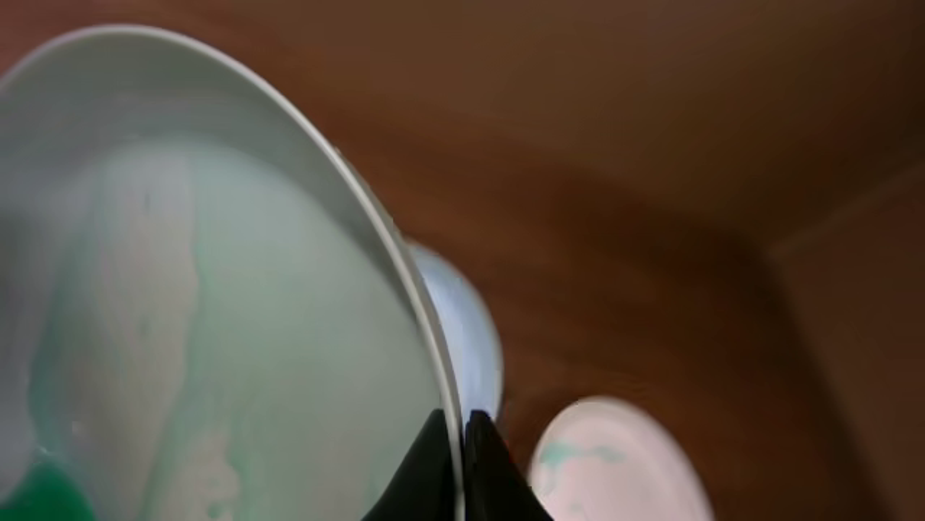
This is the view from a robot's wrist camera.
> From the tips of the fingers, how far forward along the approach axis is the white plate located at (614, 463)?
0.221 m
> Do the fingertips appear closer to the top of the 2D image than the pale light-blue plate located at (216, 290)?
No
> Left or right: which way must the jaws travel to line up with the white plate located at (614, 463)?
Right
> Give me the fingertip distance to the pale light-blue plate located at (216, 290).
0.078 m
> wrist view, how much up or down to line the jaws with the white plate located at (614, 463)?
Down: 0.256 m
